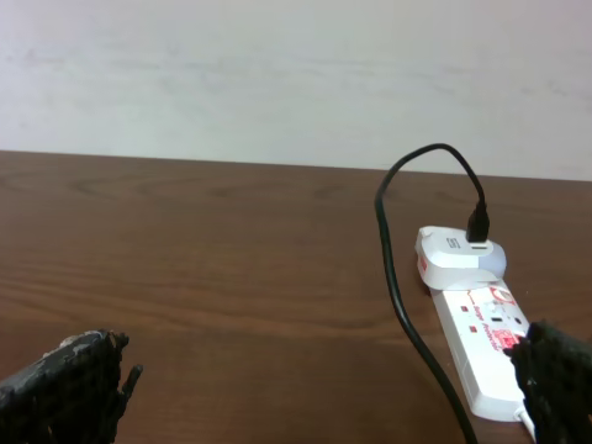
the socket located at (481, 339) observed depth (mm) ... 290
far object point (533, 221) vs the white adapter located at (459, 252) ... point (533, 221)
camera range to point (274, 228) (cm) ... 46.4
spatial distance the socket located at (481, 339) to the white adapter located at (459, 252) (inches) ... 2.9
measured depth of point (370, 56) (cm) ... 53.9
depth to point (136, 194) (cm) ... 53.5
